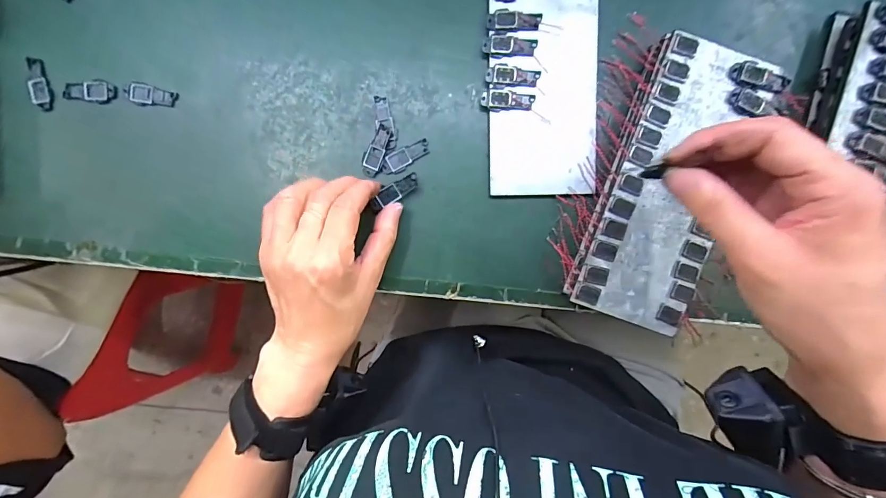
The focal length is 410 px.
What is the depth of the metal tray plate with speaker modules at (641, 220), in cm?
29.1
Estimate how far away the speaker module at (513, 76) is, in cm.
31.1
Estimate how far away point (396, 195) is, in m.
0.316
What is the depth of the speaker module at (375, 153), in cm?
32.3
